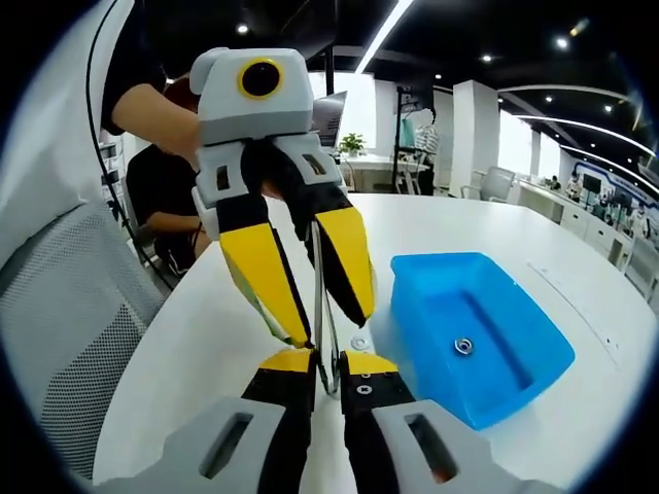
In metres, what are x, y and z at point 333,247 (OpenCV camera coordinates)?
(0.001, -0.002, 0.091)

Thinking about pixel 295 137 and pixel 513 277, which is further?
pixel 513 277

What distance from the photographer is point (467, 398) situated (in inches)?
4.30

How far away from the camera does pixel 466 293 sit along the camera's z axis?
21.5cm

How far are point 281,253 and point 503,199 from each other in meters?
2.543

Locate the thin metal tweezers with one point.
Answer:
(320,300)

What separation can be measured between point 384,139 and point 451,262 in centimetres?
444.4

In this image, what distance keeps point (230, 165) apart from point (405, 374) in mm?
187

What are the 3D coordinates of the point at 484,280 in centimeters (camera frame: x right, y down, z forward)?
(17.1, 3.3, 19.6)

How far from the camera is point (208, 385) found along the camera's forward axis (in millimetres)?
126

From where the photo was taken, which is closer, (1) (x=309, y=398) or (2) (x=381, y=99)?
(1) (x=309, y=398)

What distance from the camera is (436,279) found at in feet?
0.693

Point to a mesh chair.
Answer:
(72,319)

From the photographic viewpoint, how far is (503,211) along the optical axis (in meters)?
0.581

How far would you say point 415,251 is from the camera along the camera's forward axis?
1.056 ft

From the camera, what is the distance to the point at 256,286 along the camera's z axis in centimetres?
7.0

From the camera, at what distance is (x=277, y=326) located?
2.68 inches

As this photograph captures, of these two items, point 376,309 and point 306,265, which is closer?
point 376,309

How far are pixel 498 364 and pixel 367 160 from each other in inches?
95.68

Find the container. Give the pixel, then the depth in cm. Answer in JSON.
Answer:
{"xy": [474, 330], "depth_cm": 17.0}
